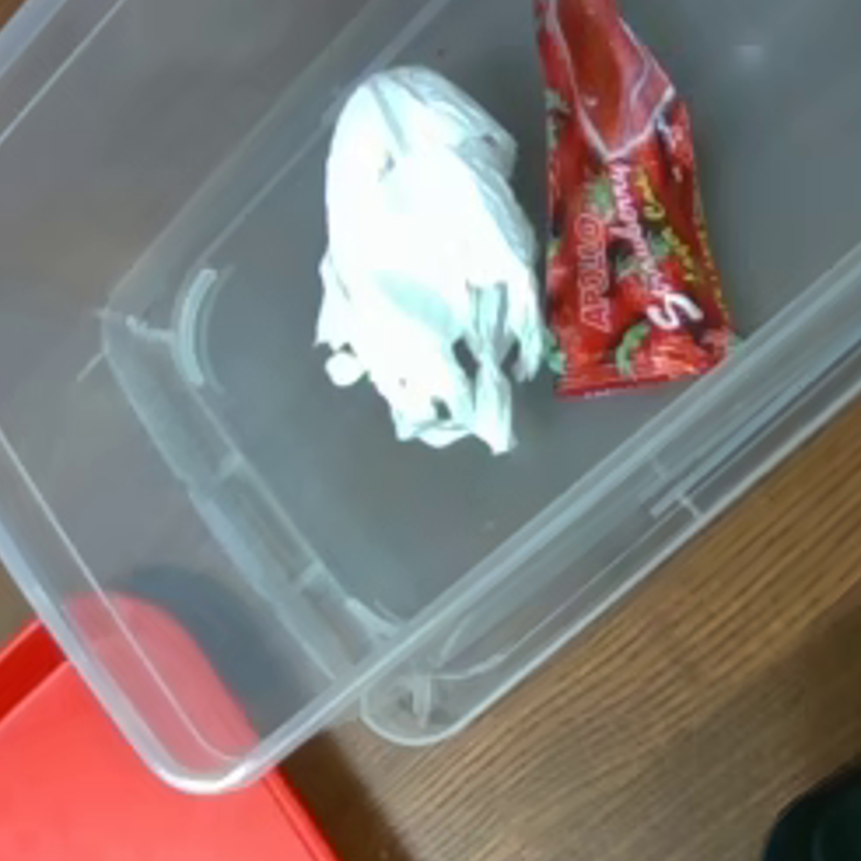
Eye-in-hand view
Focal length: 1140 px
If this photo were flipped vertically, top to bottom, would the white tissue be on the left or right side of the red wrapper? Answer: left
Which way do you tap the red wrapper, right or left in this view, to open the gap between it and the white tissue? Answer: right
